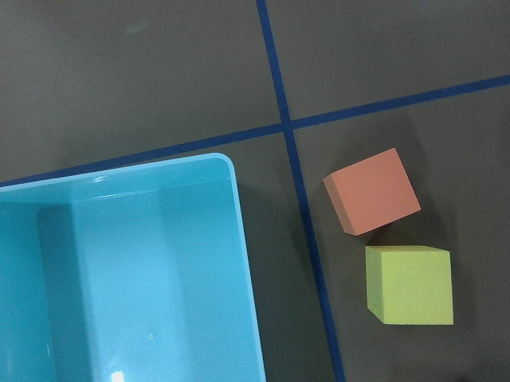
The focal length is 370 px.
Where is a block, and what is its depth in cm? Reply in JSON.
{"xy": [370, 192], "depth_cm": 33.7}
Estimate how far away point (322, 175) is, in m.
0.397
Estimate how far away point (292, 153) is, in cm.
39.9
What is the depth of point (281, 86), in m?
0.403
